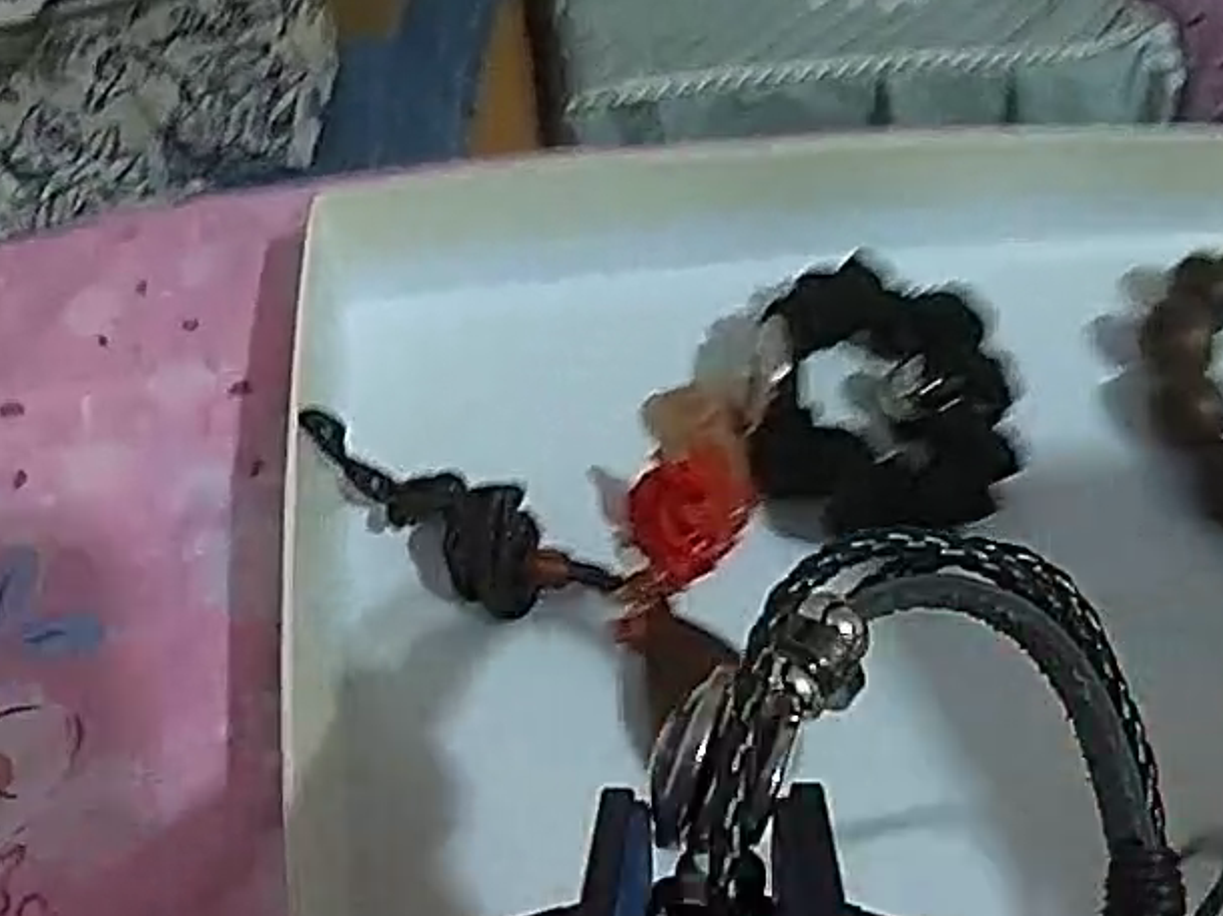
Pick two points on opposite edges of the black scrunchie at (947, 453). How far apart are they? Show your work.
True size ~ 5.0 cm
Opposite edges: (766, 401), (1010, 385)
Size in pixels = sqrt((1010 - 766)**2 + (401 - 385)**2) = 245 px
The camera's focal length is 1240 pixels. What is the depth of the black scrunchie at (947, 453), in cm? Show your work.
Depth = focal length * true size / size in pixels = 1240 * 5.0 / 245 = 25.3 cm
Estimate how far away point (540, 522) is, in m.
0.242
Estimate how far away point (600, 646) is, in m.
0.228
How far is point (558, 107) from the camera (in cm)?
83.9
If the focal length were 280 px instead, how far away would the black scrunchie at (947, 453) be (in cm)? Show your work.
Depth = focal length * true size / size in pixels = 280 * 5.0 / 245 = 5.7 cm
